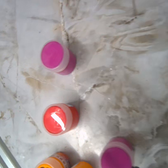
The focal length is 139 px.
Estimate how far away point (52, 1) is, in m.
0.204
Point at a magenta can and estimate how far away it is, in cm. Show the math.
Location: (116, 165)
Edge pixels: (100, 158), (133, 160)
Apparent size = sqrt((133 - 100)**2 + (160 - 158)**2) = 33 px
Real size ~ 3.0 cm
Distance = focal length * real size / apparent size = 139 * 3.0 / 33 = 12.6 cm
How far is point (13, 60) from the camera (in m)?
0.219
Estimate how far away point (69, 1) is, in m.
0.195
